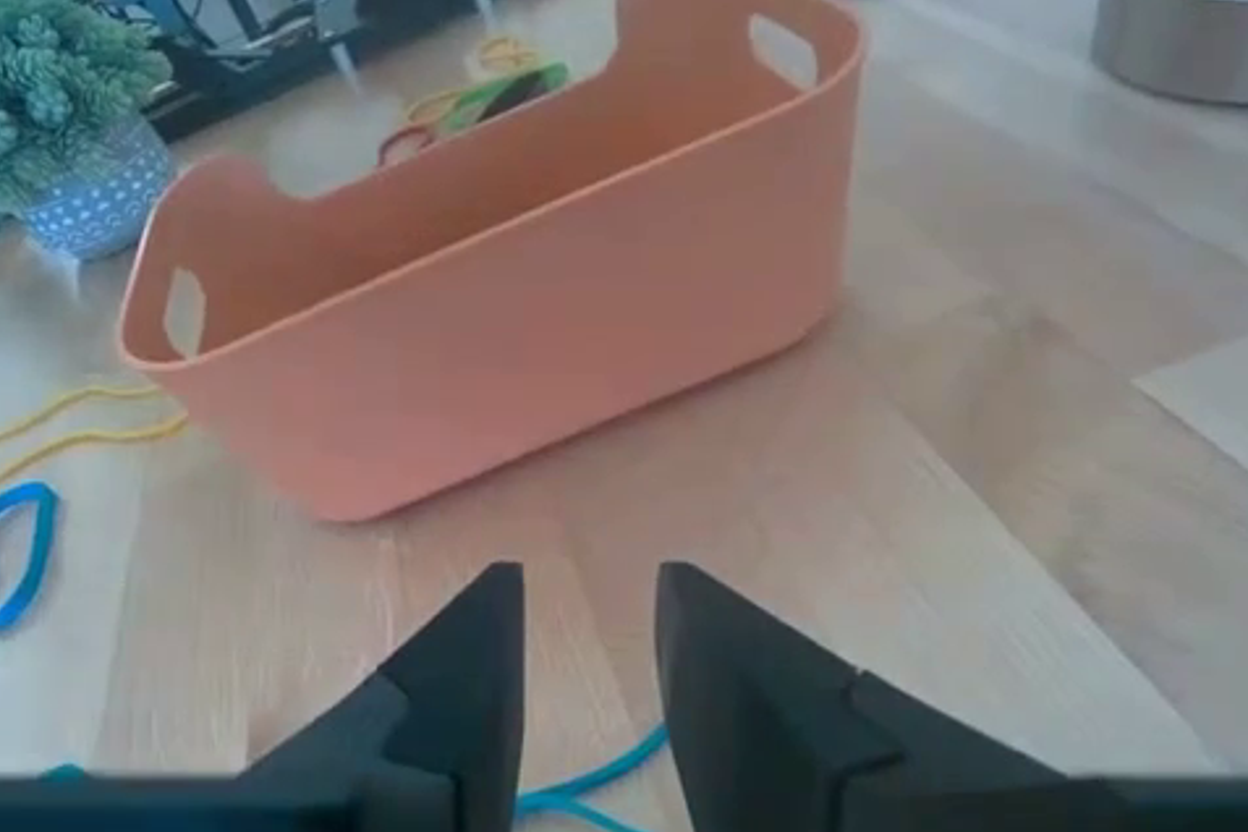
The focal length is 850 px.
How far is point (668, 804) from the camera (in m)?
0.17
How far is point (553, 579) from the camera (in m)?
0.22
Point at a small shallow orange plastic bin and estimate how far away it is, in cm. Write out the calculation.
Pixel: (474, 302)
Edges: (166, 389), (854, 116)
Apparent size = √((854 - 166)² + (389 - 116)²) = 740 px
True size ≈ 17.6 cm
Distance = focal length × true size / apparent size = 850 × 17.6 / 740 = 20.2 cm
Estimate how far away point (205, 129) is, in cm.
61.8
